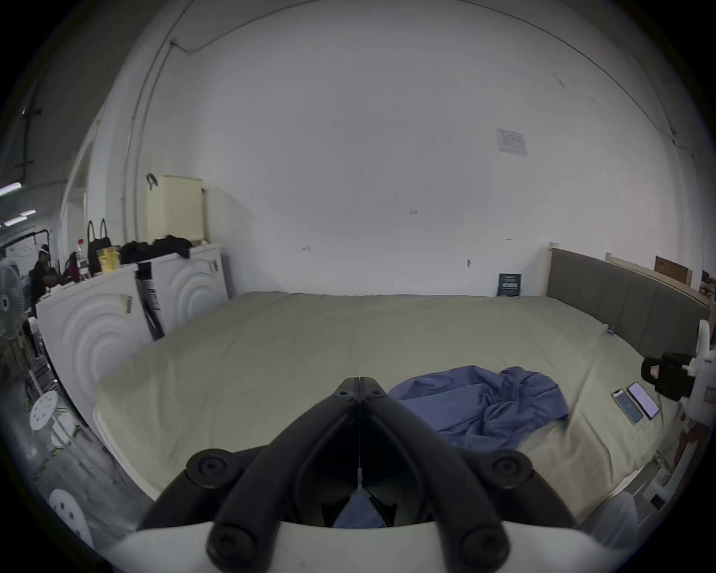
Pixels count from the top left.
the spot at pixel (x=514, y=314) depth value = 81.3 cm
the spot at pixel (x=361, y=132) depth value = 102.4 cm
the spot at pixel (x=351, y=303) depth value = 104.8 cm
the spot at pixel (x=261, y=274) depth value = 136.0 cm
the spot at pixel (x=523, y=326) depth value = 69.6 cm
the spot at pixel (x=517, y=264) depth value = 110.1 cm
